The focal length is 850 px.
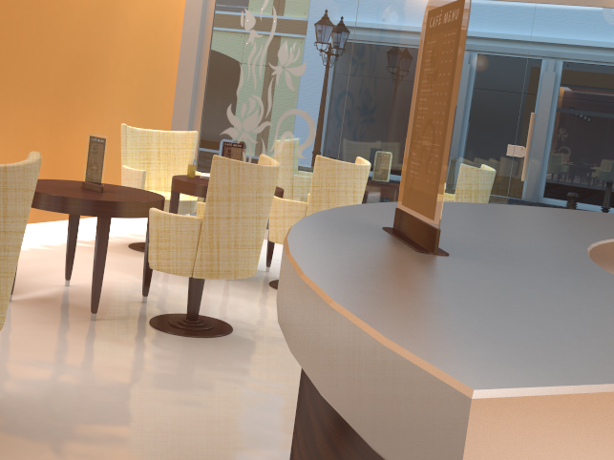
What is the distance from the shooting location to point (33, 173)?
9.98ft

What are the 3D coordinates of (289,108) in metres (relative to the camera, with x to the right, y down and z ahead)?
(-0.17, -1.20, 8.26)

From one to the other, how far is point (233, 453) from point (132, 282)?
278 centimetres

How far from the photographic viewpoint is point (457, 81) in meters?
1.25

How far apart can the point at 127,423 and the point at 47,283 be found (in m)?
2.34

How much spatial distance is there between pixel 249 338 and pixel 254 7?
4525mm

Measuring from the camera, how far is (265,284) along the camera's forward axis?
6296 mm

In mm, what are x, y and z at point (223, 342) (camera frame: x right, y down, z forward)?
(-453, 609, 4658)

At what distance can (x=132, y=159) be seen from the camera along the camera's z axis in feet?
23.5

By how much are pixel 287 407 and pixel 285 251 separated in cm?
272

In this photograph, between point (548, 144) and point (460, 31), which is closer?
point (460, 31)

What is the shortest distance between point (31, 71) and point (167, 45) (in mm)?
1950

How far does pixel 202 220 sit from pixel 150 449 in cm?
156

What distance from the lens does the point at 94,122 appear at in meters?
7.54

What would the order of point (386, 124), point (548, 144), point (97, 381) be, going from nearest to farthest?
point (97, 381), point (548, 144), point (386, 124)

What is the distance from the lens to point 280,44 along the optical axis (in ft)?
27.1

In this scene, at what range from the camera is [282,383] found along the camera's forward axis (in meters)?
4.09

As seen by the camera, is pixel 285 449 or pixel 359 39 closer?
pixel 285 449

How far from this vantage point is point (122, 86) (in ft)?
25.7

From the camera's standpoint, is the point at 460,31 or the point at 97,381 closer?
the point at 460,31

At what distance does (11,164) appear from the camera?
291cm

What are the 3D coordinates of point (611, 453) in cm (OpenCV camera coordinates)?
(25, 18, 70)

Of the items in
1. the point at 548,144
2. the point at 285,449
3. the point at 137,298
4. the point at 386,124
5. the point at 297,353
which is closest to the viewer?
the point at 297,353
